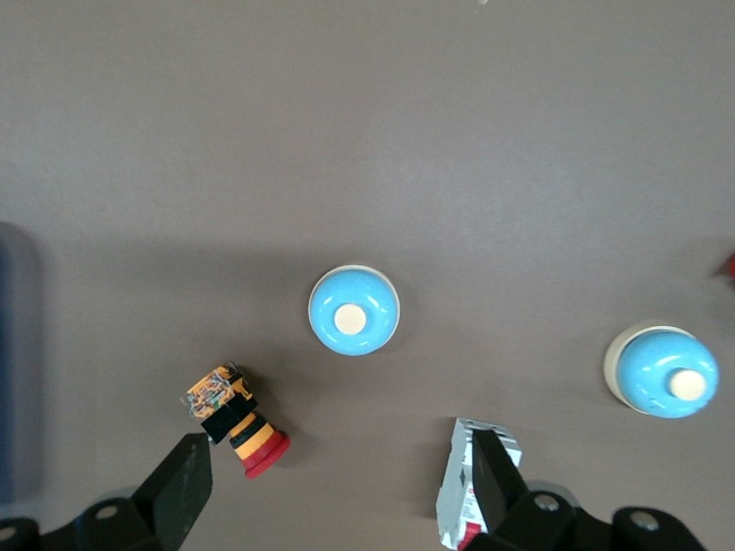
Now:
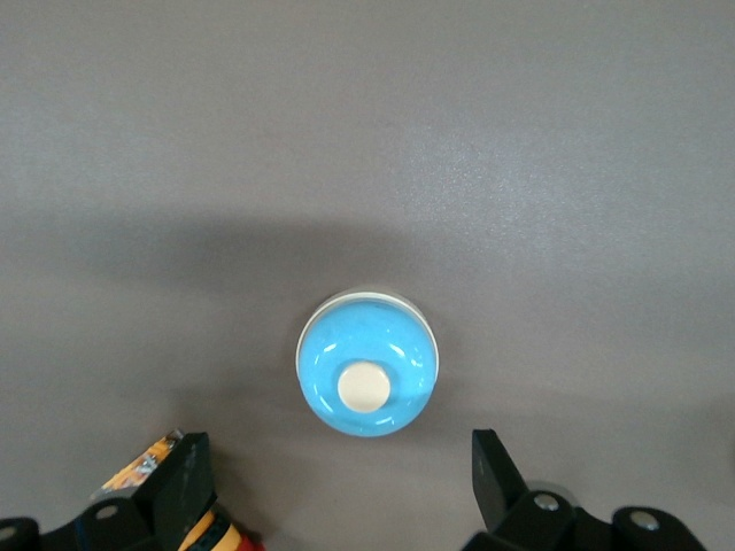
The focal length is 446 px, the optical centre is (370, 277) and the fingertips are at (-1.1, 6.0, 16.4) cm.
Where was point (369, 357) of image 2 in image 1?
[352, 302]
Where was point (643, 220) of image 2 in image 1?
[529, 216]
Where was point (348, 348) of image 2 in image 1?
[340, 297]
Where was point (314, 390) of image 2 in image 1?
[320, 326]
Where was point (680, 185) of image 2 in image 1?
[552, 192]
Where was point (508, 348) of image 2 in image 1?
[447, 301]
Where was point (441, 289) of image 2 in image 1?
[401, 263]
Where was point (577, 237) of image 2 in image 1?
[488, 227]
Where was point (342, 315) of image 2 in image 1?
[336, 279]
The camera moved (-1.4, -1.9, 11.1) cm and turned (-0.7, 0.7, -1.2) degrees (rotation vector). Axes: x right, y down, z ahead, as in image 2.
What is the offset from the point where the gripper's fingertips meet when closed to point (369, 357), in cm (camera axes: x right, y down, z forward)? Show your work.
Same point in image 1: (352, 302)
Lens distortion: small
Corrected for the turn = (352, 302) rotated by (0.7, -0.7, 1.2) degrees = (346, 296)
Disparity in y = 296 - 357 = -61 px
Pixels from centre = 296 - 277 = 19 px
Depth = (focal length × move down - pixels from centre × move ahead) / disparity = (446 × (-1.9) - 19 × 11.1) / (-61) = (-847.4 - 210.9) / (-61) = -1058.3 / (-61) = 17.3 cm
Right of the camera = (x - centre x) × depth / focal length = (369 - 370) × 17.3 / 446 = 0.0 cm
Down from the camera = (y - centre y) × depth / focal length = (357 - 277) × 17.3 / 446 = 3.1 cm
From the fingertips = (right, down, depth) - fingertips = (0.0, 3.1, 17.3) - (-1.1, 6.0, 16.4) = (1.1, -2.9, 0.9) cm
Is that point where the fingertips would close? no
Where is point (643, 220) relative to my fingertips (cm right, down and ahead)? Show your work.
Same point in image 1: (529, 216)
Lens distortion: small
Corrected for the turn = (529, 216) rotated by (0.7, -0.7, 1.2) degrees = (524, 214)
Disparity in x = 524 - 643 = -119 px
Pixels from centre = 524 - 370 = 154 px
Depth = (focal length × move right - pixels from centre × move ahead) / disparity = (446 × (-1.4) - 154 × 11.1) / (-119) = (-624.4 - 1709.4) / (-119) = -2333.8 / (-119) = 19.6 cm
Right of the camera ≈ 12.2 cm
Down from the camera ≈ -2.5 cm
From the fingertips = (right, down, depth) - fingertips = (12.2, -2.5, 19.6) - (-1.1, 6.0, 16.4) = (13.3, -8.5, 3.2) cm
Is that point where the fingertips would close? no
